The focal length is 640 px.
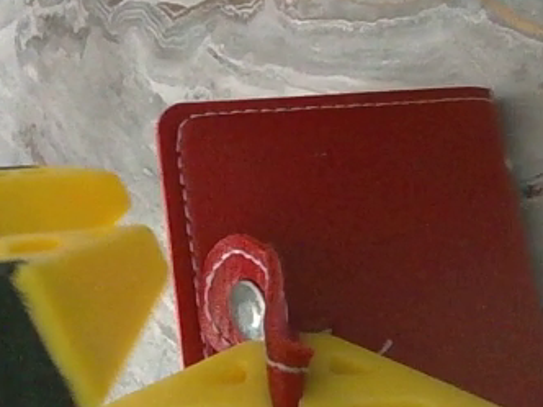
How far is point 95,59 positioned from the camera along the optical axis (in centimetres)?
30.2

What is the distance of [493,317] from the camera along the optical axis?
0.412 ft

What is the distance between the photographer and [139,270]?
0.484 feet

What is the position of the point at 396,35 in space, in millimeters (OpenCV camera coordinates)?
(33, -45, 165)

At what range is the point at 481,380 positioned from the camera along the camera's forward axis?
12.2 centimetres

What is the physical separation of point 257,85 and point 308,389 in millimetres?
146

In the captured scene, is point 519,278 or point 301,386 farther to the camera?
point 519,278

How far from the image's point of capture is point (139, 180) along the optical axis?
0.276 meters

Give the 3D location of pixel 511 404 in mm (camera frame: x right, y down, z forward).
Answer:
(45, 38, 124)

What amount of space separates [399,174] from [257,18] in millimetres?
107

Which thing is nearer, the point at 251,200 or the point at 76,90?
the point at 251,200

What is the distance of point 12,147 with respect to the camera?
0.396m

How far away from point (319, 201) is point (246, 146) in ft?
0.053

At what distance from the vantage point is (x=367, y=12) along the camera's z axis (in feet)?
0.564

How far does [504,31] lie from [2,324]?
122mm

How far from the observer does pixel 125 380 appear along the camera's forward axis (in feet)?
0.968

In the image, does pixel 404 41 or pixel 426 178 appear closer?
pixel 426 178

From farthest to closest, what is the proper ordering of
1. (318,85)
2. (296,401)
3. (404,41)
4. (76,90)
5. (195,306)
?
(76,90), (318,85), (404,41), (195,306), (296,401)

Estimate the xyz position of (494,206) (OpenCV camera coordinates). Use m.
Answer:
(0.046, 0.000, 0.131)

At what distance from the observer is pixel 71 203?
8.61 inches

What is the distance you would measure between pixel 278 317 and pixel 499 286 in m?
0.063

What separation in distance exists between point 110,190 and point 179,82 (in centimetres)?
5.3

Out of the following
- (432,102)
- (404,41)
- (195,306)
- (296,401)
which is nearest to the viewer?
(296,401)
